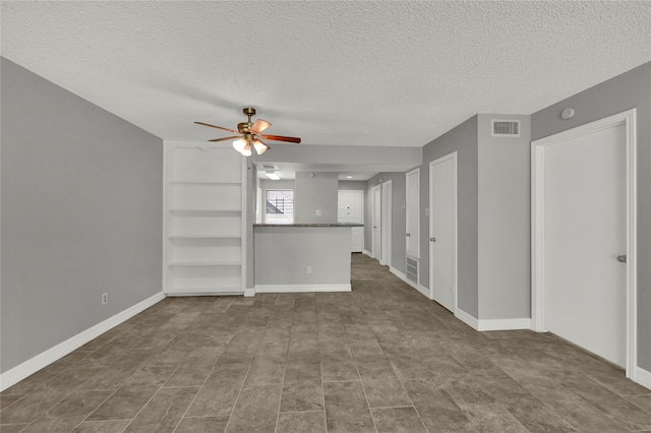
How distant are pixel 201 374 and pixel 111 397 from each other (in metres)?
0.57

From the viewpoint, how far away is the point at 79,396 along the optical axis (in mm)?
1843

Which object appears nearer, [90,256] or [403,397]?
[403,397]

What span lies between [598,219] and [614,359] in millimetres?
1183

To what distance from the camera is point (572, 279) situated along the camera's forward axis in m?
2.60

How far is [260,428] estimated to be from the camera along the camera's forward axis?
1557 millimetres

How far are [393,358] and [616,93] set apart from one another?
2.83 meters

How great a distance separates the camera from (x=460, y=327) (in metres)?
3.00

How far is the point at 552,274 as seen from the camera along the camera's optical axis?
2797 millimetres

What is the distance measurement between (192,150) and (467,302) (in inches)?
174

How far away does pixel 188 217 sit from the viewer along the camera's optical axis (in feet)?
13.9

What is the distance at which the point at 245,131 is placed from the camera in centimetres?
273

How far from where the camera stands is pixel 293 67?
6.58 feet

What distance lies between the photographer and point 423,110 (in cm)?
284

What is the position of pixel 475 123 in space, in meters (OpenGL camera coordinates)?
(1.67, 1.04, -2.96)

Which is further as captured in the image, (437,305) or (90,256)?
(437,305)

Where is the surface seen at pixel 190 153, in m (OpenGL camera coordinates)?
(-2.12, 0.98, -4.18)

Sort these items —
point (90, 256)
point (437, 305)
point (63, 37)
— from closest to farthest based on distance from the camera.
point (63, 37)
point (90, 256)
point (437, 305)

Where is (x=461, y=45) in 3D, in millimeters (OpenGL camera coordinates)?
(885, 1117, -1731)

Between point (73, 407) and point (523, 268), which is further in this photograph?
point (523, 268)

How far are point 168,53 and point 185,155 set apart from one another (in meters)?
2.61

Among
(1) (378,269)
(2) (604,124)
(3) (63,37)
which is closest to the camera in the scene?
(3) (63,37)

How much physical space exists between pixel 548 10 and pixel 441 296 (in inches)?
128
